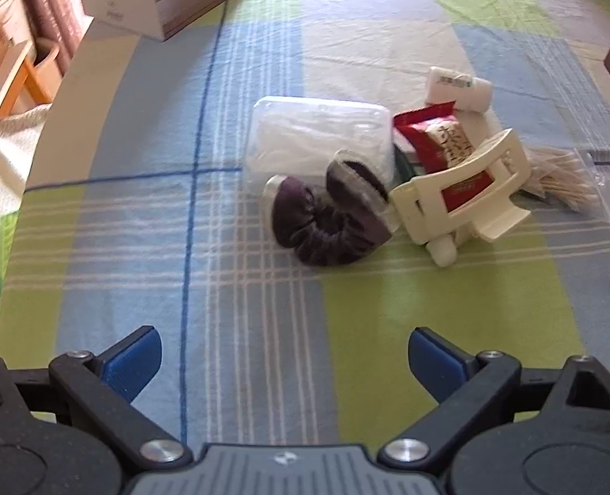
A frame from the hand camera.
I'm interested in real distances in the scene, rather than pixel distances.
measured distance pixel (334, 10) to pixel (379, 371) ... 314 mm
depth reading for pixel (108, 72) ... 295 mm
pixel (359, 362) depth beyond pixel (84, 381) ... 115 mm
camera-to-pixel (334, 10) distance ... 340 mm
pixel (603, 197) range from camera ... 247 mm
